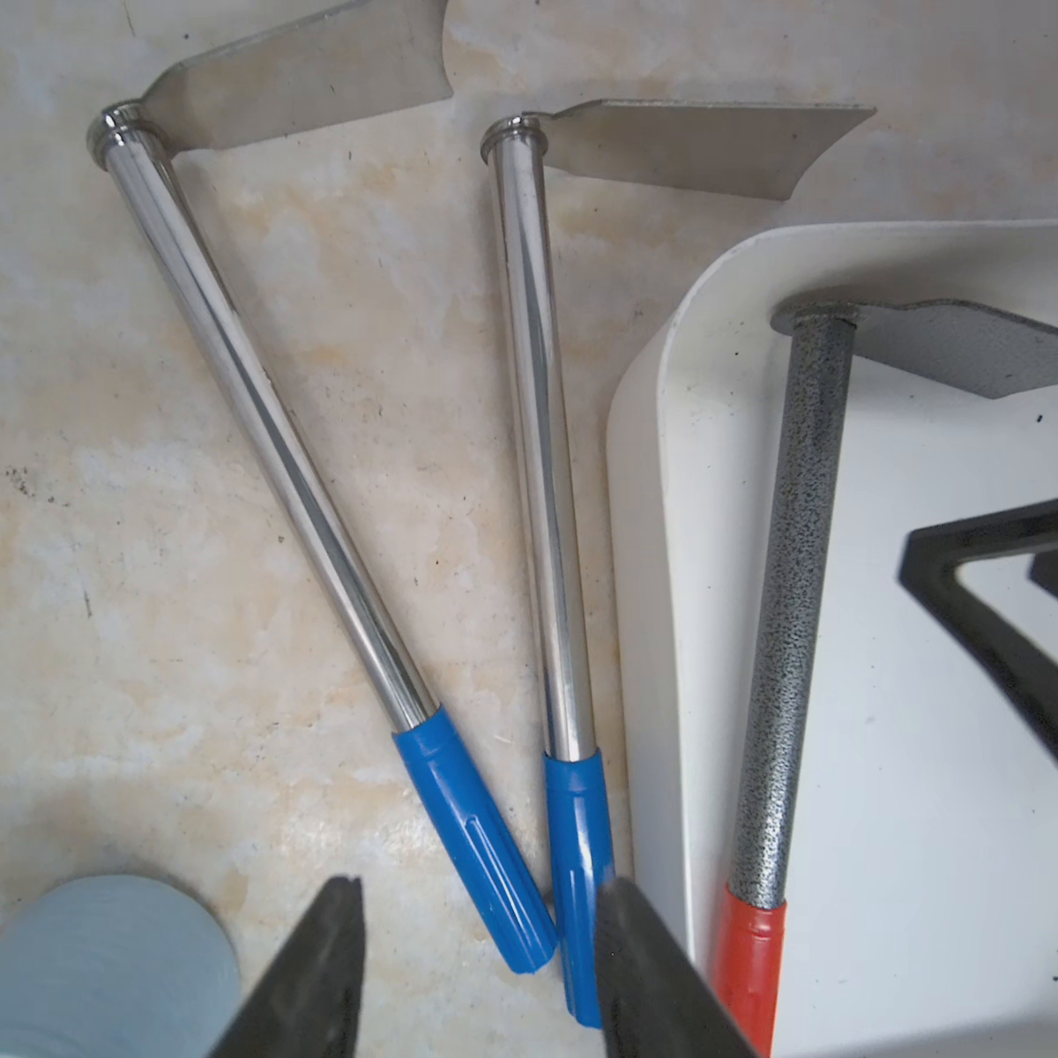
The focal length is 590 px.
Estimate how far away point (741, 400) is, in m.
0.267
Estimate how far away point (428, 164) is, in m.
0.251
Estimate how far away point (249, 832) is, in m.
0.253
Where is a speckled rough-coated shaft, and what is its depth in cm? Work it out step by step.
Location: (822, 343)
Edge pixels: (752, 905), (826, 315)
Apparent span = √((826 - 752)² + (905 - 315)²) = 595 px
Actual span ≈ 22.0 cm
Depth = focal length × actual span / apparent span = 590 × 22.0 / 595 = 21.8 cm
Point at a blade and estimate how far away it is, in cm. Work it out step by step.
Location: (351, 63)
Edge pixels: (142, 110), (441, 39)
Apparent span = √((441 - 142)² + (110 - 39)²) = 307 px
Actual span ≈ 11.1 cm
Depth = focal length × actual span / apparent span = 590 × 11.1 / 307 = 21.3 cm
